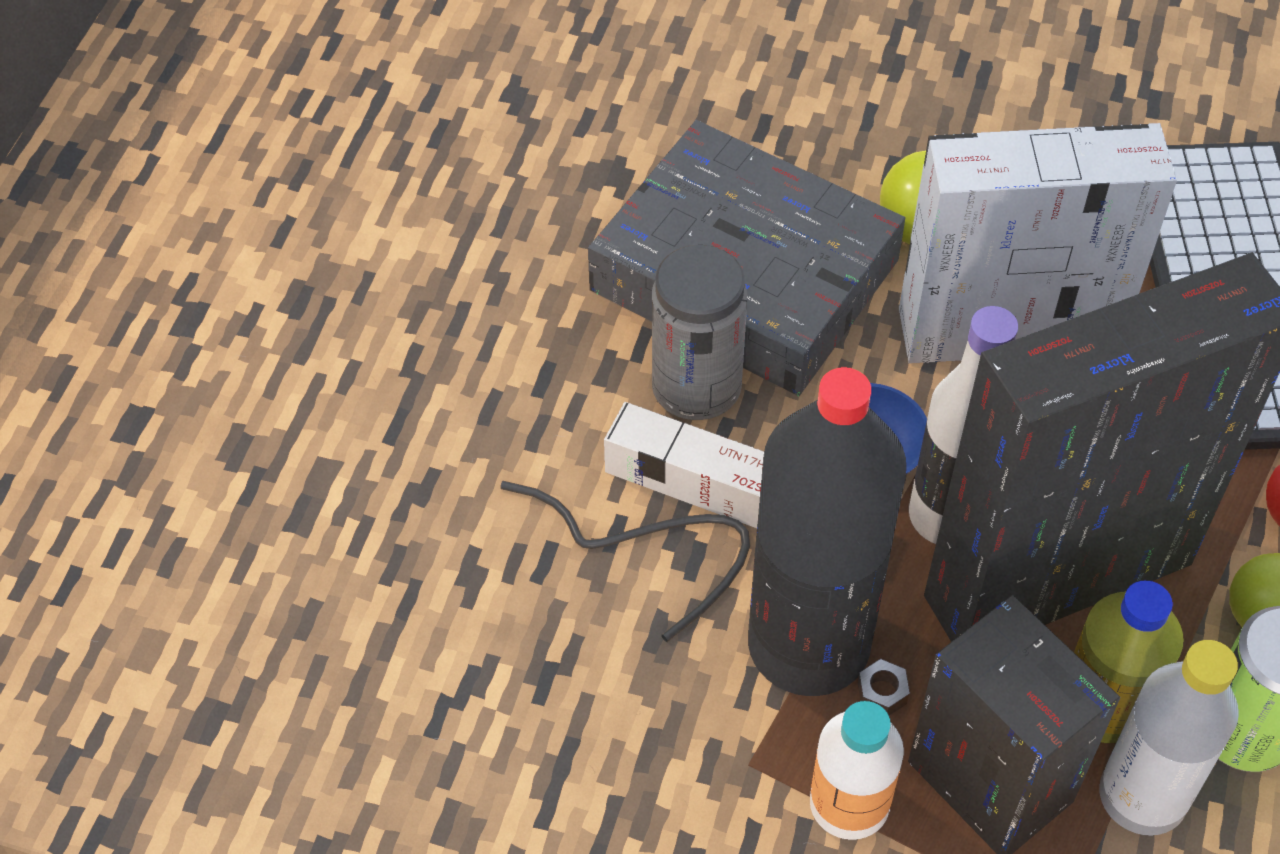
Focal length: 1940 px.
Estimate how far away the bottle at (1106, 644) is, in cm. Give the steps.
Actual size ~ 5.2 cm
Edges: (1083, 627), (1148, 676)
Size in the image = sqrt((1148 - 1083)**2 + (676 - 627)**2) = 81 px
Distance = focal length * actual size / size in the image = 1940 * 5.2 / 81 = 124.5 cm
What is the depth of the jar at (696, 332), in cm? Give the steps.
Actual size ~ 6.7 cm
Edges: (652, 332), (744, 332)
Size in the image = 744 - 652 = 92 px
Distance = focal length * actual size / size in the image = 1940 * 6.7 / 92 = 141.3 cm
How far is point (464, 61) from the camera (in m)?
1.710
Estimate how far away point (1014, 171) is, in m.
1.363
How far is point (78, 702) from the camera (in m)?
1.362
